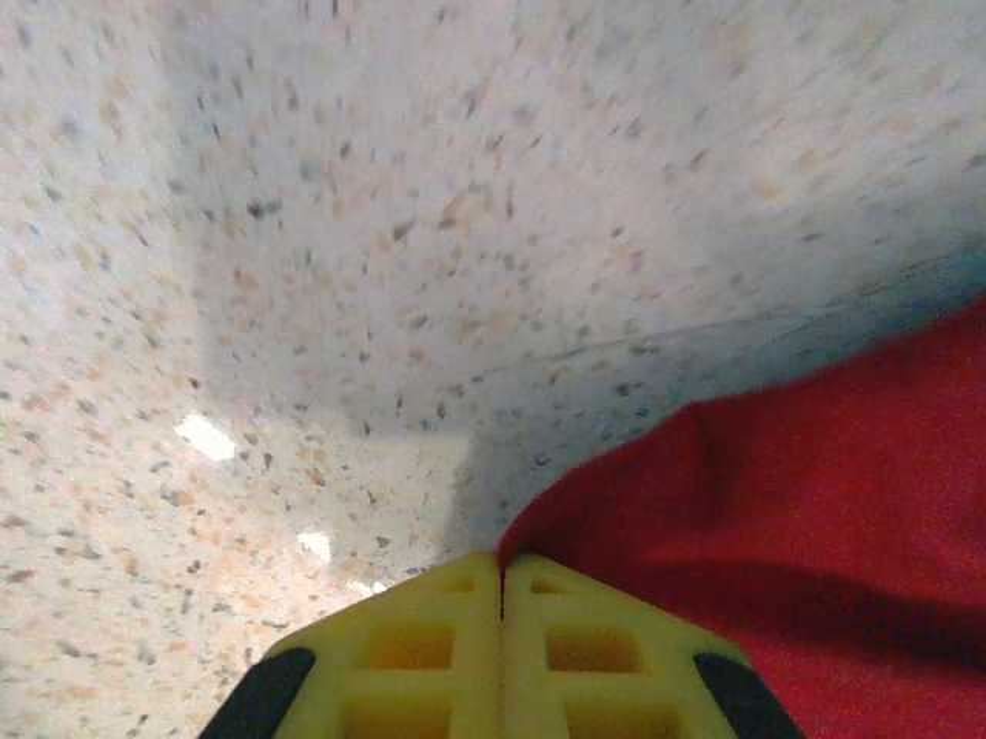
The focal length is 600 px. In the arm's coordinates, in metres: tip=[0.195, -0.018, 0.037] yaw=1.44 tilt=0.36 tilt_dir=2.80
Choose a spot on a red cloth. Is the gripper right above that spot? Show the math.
Red cloth: at (803, 516)
Spot straight below the gripper: (490, 520)
Gap right in the picture: about 0.061 m
Gap up in the picture: about 0.002 m
Picture right, in the arm's axes = (cos(yaw), sin(yaw)) = (cos(1.44), sin(1.44)) = (0.130, 0.991)
Picture up, in the arm's axes = (-sin(yaw), cos(yaw)) = (-0.991, 0.130)
Move = gap right * picture right + gap up * picture up = 0.061 * (0.130, 0.991) + 0.002 * (-0.991, 0.130) = (0.006, 0.061) m
Target = tip + move = (0.195, -0.018) + (0.006, 0.061) = (0.201, 0.043) m
Length of the move = sqrt(0.006^2 + 0.061^2) = 0.061 m
Lined up (within 0.02 m)? 0.061 >= 0.02, so no
